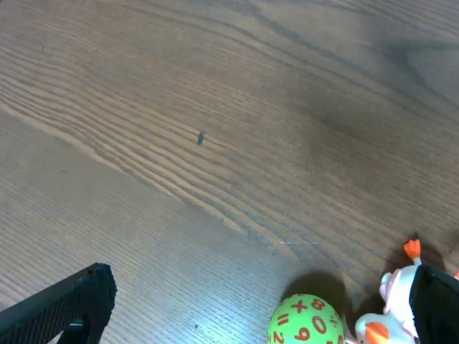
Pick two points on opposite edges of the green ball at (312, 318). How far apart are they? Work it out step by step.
Physical size: about 5.9 cm
Edges: (271, 318), (340, 318)
Size in pixels = 340 - 271 = 69 px
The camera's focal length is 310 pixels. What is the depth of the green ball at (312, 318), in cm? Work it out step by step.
Distance = focal length * physical size / size in pixels = 310 * 5.9 / 69 = 26.5 cm
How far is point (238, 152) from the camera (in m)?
0.348
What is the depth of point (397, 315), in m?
0.257
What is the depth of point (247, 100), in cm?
35.9
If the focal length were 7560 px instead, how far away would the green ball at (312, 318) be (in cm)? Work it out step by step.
Distance = focal length * physical size / size in pixels = 7560 * 5.9 / 69 = 646.4 cm
